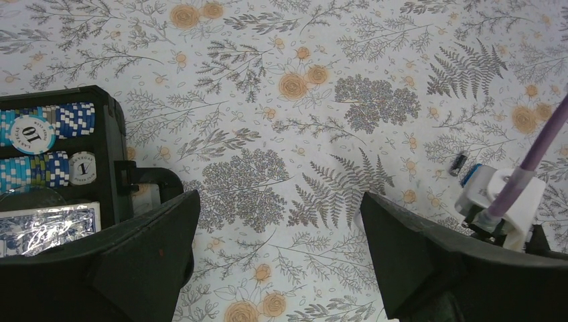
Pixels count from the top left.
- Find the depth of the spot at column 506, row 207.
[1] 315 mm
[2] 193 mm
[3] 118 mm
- 2
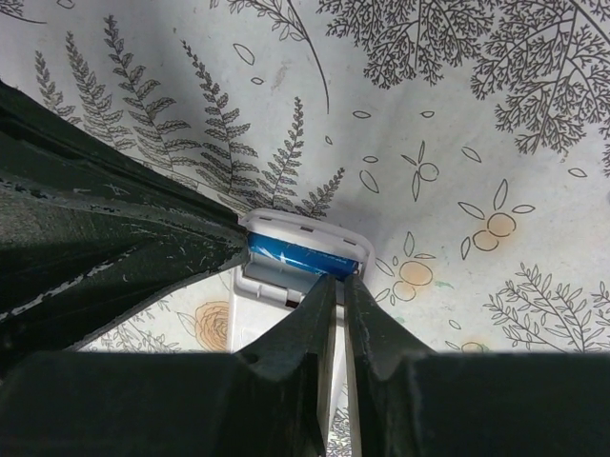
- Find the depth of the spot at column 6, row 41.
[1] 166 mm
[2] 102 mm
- 1
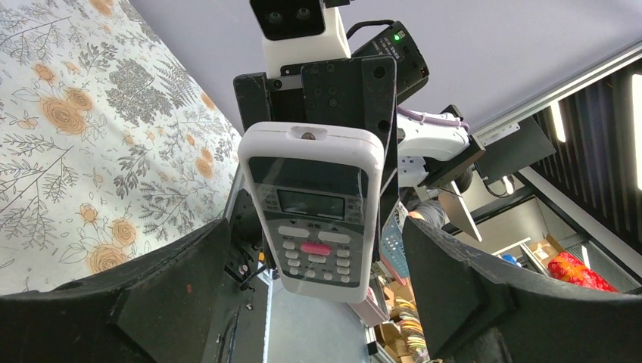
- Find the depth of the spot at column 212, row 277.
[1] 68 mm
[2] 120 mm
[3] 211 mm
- 2
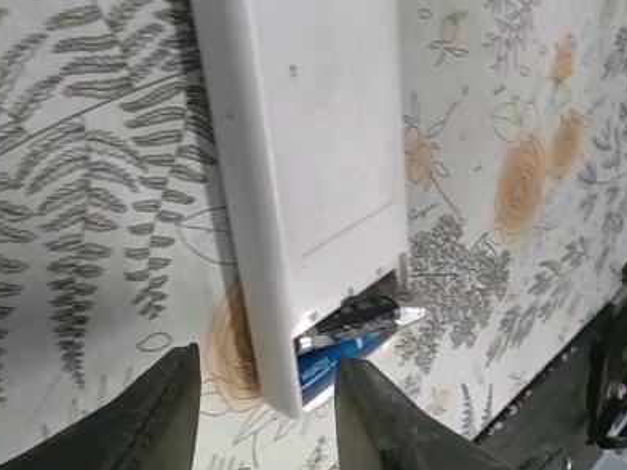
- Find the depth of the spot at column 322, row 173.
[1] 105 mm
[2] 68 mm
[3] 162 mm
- 3
